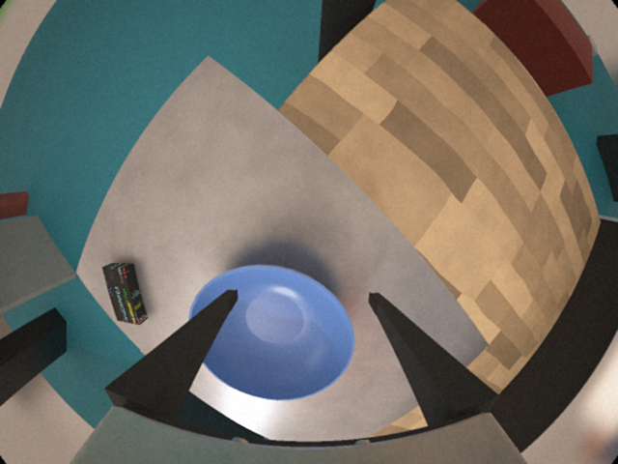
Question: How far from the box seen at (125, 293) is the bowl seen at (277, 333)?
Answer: about 238 millimeters

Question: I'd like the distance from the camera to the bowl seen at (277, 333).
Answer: about 301 millimeters

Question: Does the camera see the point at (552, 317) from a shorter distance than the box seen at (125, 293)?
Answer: no

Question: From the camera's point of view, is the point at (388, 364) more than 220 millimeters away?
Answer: yes

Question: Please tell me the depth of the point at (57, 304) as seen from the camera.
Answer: about 1208 millimeters

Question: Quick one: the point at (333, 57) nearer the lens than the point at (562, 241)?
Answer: yes

